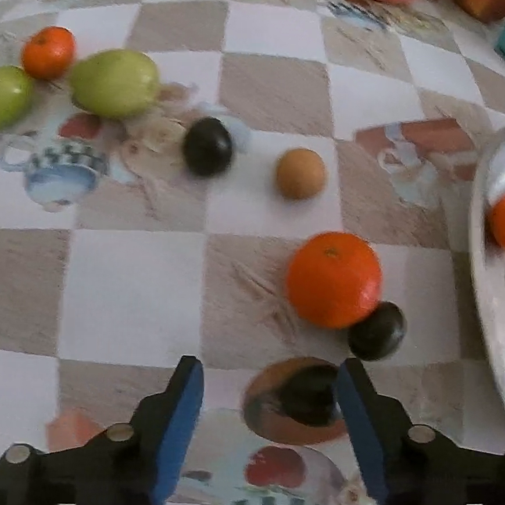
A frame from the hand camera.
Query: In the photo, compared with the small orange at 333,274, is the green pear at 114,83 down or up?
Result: up
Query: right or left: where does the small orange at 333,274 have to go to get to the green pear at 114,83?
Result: left
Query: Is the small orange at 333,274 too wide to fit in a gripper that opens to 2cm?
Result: Yes.
